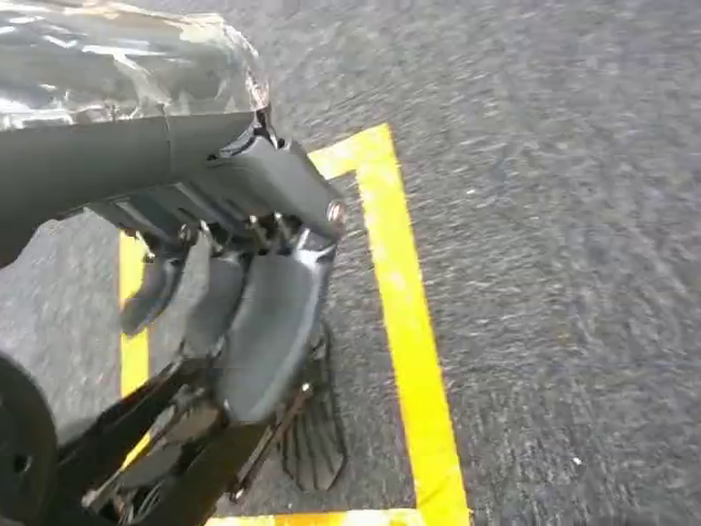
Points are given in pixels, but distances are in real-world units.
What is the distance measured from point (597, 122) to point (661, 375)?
186 millimetres

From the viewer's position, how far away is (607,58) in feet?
1.22

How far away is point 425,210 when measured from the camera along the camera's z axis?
1.301 ft

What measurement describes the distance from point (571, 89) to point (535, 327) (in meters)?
0.18

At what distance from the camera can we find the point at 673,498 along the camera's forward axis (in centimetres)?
31.8

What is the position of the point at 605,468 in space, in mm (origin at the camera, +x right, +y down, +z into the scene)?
(172, 140, 331)

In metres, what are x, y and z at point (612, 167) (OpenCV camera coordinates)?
(0.191, -0.070, 0.360)

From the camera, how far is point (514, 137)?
1.261 ft

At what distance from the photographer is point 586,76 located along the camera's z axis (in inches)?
14.76

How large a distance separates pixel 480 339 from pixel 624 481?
0.424 feet

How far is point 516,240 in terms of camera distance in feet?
1.22

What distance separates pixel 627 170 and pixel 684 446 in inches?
7.50

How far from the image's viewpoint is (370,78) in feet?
1.41

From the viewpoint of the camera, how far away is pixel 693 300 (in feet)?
1.09

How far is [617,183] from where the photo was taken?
35.7 cm

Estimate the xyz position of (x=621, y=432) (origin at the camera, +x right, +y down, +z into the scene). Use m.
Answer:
(0.183, 0.115, 0.332)

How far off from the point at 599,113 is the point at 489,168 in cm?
8.7

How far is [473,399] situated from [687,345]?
144mm
